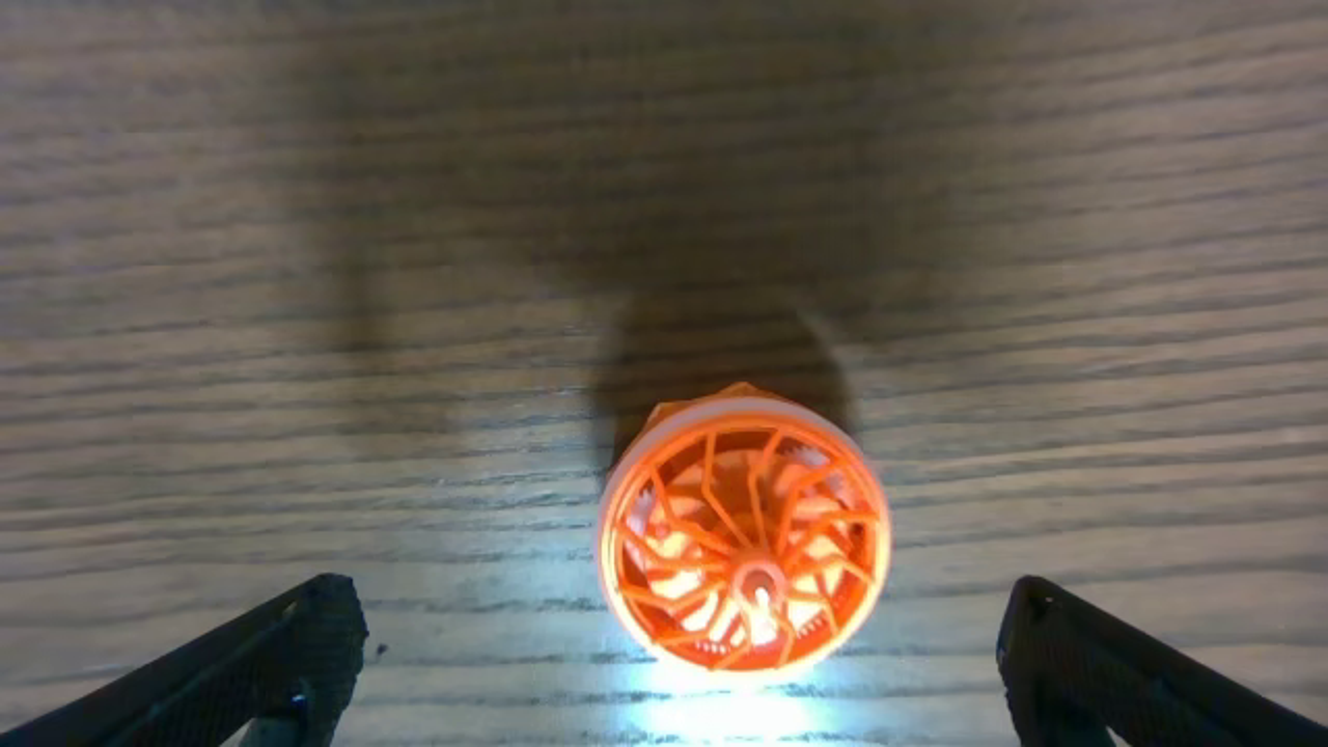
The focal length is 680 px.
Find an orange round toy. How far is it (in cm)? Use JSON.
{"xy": [743, 519], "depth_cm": 11.5}
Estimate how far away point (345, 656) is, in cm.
9.4
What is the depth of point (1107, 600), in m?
0.148
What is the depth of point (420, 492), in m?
0.137
